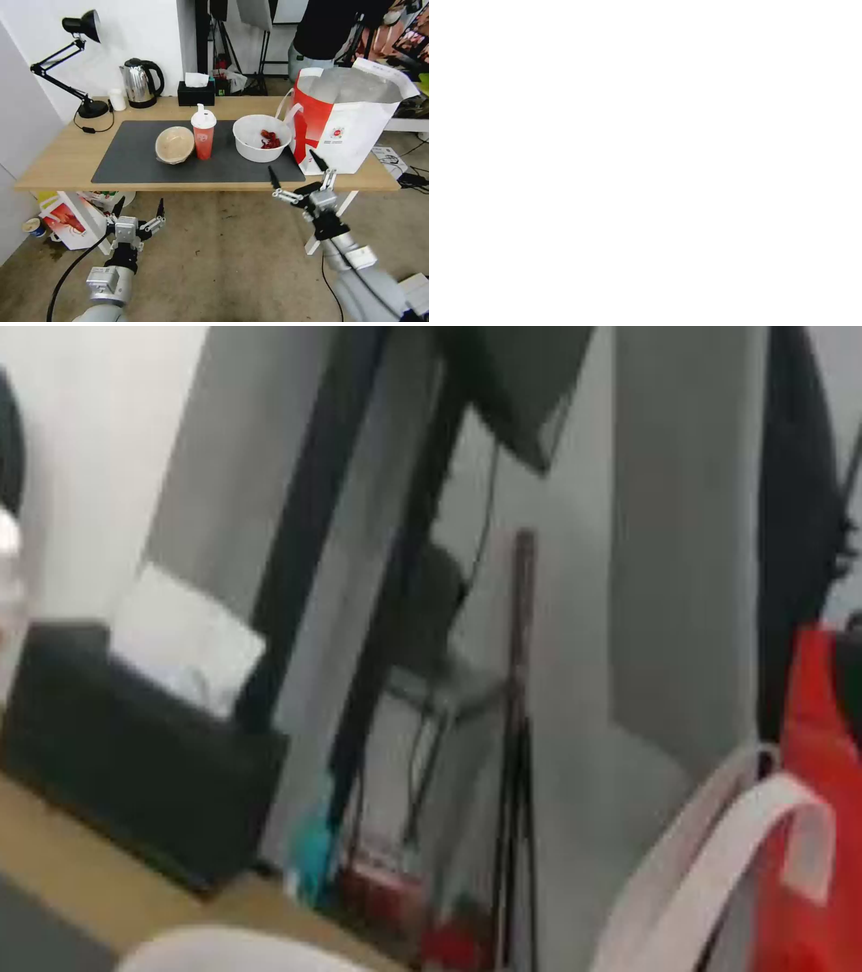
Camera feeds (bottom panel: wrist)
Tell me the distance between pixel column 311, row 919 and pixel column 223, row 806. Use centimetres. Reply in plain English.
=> A string stretched from pixel column 311, row 919 to pixel column 223, row 806 would measure 13.9 cm.
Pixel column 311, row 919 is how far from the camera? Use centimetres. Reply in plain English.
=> Looking through the camera, pixel column 311, row 919 is about 89.6 cm away.
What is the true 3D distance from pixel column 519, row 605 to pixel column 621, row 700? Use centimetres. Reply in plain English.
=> The vector from pixel column 519, row 605 to pixel column 621, row 700 has a length of 78.3 cm.
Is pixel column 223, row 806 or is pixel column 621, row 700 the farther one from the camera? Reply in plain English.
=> Of pixel column 223, row 806 and pixel column 621, row 700, the camera is farther from pixel column 621, row 700.
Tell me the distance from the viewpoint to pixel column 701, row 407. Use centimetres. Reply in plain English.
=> Seen from the camera, pixel column 701, row 407 lies at a depth of 176.5 cm.
